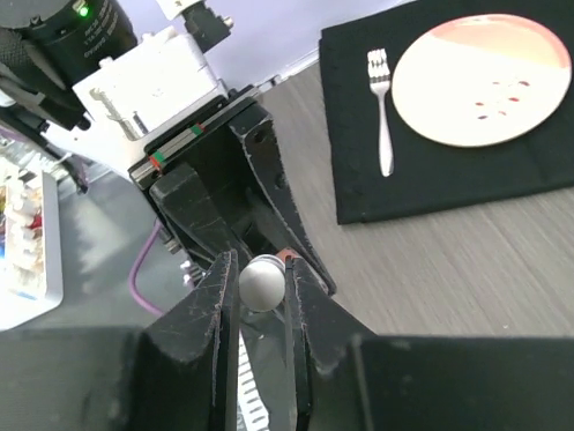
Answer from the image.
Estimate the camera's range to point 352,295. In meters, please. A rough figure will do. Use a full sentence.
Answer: Point 352,295 is at a depth of 0.53 m.
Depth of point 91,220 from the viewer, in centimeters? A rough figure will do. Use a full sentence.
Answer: Relative to the camera, point 91,220 sits at a depth of 73 cm.
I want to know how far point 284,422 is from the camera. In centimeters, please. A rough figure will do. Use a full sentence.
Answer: Point 284,422 is at a depth of 50 cm.
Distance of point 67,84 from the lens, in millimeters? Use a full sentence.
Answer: From the lens, point 67,84 is about 233 mm away.
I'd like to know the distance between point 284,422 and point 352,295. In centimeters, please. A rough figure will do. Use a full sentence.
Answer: In the real scene, point 284,422 and point 352,295 are separated by 16 cm, point to point.
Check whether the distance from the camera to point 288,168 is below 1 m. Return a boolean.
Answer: true
